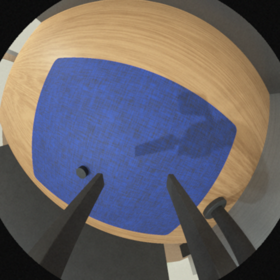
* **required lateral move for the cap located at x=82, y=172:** Left.
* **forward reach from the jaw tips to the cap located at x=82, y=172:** 7.0 centimetres.
